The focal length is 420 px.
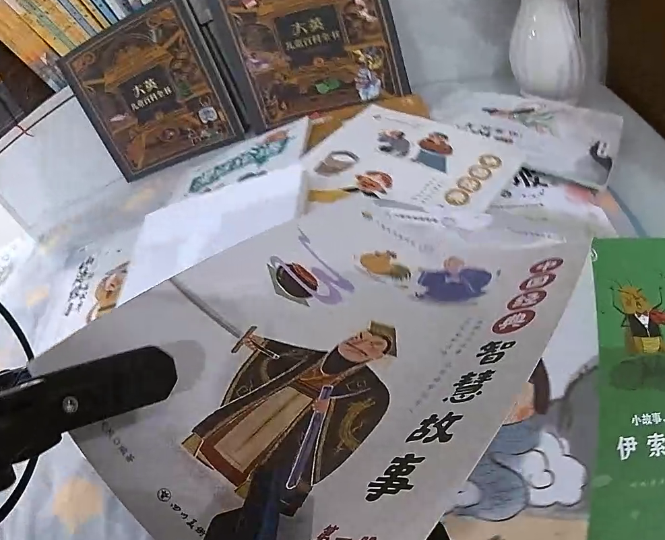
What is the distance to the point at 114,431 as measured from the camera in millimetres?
137

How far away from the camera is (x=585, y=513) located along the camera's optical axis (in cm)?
14.1

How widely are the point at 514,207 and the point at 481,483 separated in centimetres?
20.0

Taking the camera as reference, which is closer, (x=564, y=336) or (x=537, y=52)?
(x=564, y=336)

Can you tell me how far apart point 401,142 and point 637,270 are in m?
0.212

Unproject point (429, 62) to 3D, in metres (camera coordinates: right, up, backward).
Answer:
(0.124, 0.282, -0.494)

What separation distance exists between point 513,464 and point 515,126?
321 millimetres

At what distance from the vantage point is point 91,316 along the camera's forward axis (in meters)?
0.352

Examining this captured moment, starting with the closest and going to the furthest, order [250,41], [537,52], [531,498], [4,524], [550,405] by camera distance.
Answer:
[531,498] < [550,405] < [4,524] < [537,52] < [250,41]

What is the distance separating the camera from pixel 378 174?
1.047 feet

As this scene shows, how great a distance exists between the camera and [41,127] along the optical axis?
52.1 cm

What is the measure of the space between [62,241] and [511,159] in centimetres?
58.8

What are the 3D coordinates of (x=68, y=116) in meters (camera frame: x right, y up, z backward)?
(-0.389, 0.262, -0.516)

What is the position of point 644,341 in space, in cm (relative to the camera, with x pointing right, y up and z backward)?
(18.0, -2.8, -18.9)

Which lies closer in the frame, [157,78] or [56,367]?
[56,367]

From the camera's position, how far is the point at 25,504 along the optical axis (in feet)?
0.761

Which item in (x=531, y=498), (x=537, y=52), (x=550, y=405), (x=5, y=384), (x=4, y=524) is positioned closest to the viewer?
(x=5, y=384)

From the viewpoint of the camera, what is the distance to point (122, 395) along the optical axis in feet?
0.393

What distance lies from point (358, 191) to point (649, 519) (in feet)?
0.914

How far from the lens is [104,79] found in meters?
0.461

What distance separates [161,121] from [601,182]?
510 millimetres

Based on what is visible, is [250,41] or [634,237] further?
[250,41]

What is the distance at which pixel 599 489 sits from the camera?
14.7cm
